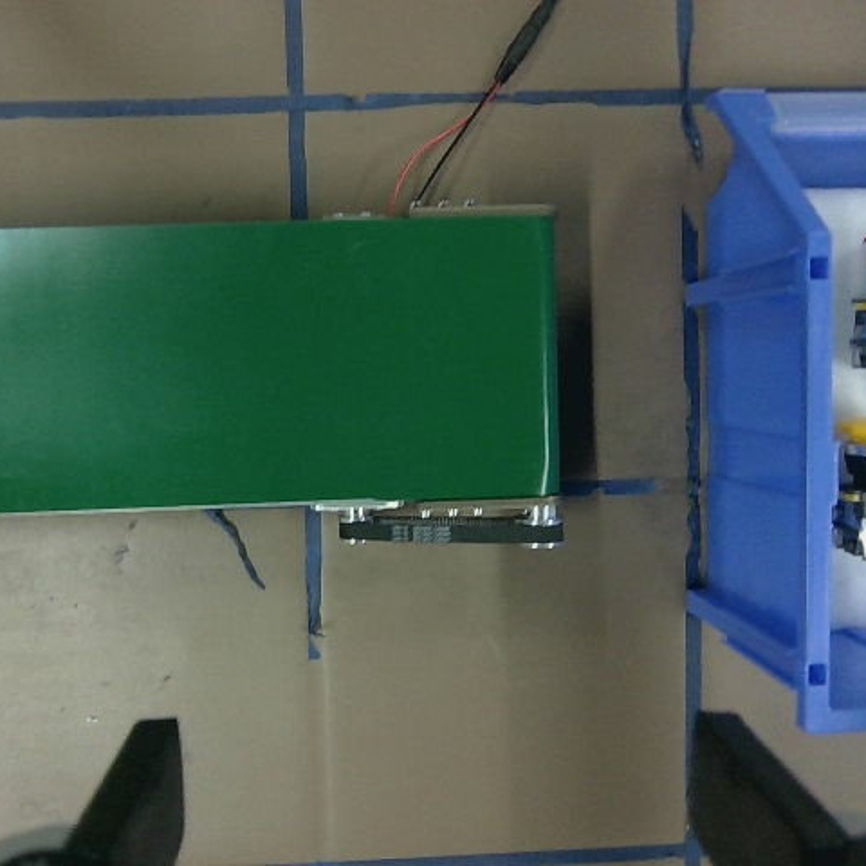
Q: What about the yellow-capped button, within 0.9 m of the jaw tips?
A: yes
